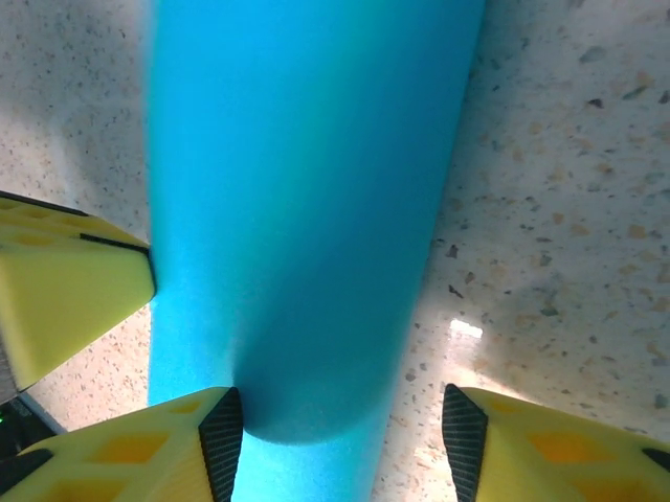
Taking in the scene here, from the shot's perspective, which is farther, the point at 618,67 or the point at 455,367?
the point at 455,367

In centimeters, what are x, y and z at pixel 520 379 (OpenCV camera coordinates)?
(4.4, 2.9, 9.7)

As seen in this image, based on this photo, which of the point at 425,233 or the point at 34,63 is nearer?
the point at 425,233

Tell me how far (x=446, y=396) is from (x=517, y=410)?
0.018 m

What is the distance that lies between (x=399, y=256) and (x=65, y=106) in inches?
6.70

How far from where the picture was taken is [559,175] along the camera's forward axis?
8.0 centimetres

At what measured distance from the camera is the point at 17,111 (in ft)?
0.674

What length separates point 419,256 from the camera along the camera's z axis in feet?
0.319

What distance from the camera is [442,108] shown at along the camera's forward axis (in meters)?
0.082

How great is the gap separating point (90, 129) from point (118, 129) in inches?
0.87

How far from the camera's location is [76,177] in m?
0.190

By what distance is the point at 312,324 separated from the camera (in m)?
0.098

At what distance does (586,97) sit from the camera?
74 millimetres

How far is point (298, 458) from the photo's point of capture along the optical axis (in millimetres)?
112

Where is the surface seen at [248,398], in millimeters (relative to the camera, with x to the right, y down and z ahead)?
(-23, 38, 108)

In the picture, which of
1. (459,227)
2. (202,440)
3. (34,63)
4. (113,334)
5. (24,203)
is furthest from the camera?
(113,334)

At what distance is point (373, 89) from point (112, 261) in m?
0.082

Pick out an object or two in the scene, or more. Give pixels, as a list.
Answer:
- sheet [305,209]
